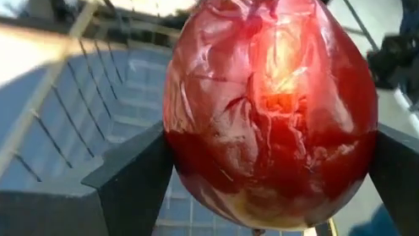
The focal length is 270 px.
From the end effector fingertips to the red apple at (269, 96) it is 0.039 m.
